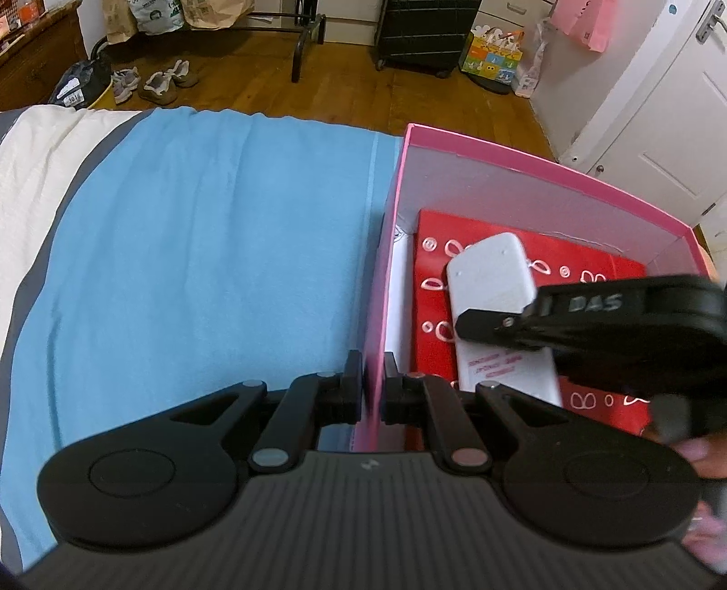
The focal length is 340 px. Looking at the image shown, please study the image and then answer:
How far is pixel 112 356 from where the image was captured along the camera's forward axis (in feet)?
0.645

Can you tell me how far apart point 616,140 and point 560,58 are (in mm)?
457

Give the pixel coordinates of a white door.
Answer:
(672, 114)

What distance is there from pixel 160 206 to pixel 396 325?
0.756 ft

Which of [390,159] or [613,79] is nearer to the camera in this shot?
[390,159]

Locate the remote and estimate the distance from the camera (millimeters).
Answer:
[493, 277], 192 millimeters

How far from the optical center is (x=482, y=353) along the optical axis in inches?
6.90

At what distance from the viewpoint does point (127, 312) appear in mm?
214

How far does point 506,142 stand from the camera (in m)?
1.124

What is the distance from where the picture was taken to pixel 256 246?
25.9 cm

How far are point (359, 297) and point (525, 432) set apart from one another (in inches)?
7.68

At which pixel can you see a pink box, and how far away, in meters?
[522, 158], 0.189 meters

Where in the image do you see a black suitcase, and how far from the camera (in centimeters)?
(426, 36), 106.4 centimeters

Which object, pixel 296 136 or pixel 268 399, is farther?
pixel 296 136

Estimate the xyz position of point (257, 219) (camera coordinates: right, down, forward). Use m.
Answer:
(-0.091, -0.052, 0.271)

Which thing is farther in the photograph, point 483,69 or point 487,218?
point 483,69

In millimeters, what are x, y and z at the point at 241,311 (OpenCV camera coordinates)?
(-91, 21, 233)

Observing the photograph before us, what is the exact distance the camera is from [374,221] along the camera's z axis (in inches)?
11.37

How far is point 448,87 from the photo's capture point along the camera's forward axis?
122.7 centimetres

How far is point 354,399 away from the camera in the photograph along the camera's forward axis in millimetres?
98

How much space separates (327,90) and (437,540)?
127.1 centimetres
